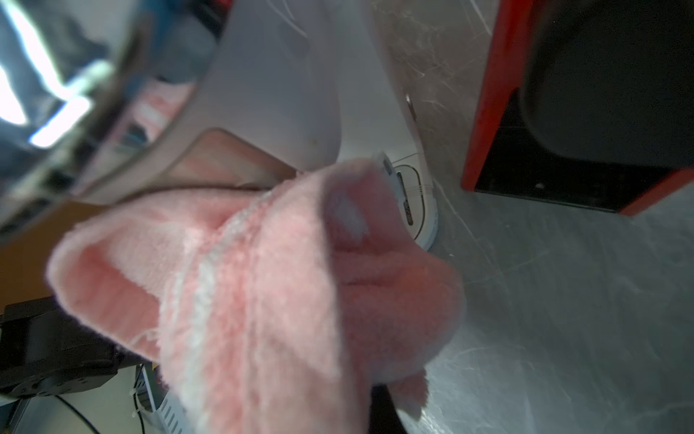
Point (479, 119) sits 123 millimetres from the camera.
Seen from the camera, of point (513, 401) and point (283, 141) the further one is point (513, 401).
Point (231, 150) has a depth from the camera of 58 millimetres.
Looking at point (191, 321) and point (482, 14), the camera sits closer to point (191, 321).
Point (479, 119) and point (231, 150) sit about 120 millimetres from each other.
